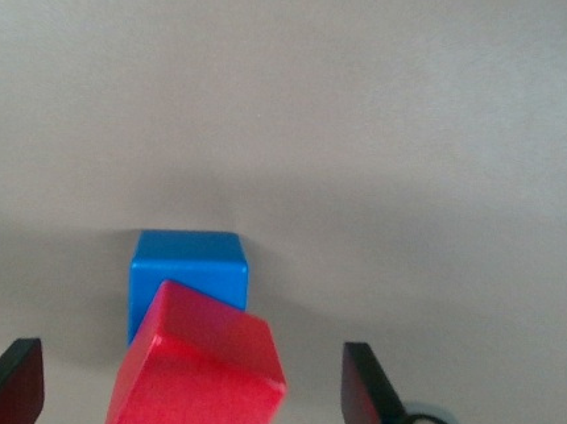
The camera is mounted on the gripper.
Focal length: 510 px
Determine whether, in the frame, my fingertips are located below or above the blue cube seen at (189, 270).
The fingertips appear below the blue cube seen at (189, 270) in the frame.
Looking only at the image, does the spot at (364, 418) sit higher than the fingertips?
No.
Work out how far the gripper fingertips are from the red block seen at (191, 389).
Around 0.011 m to the red block seen at (191, 389).
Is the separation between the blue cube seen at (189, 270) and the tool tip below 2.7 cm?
No.
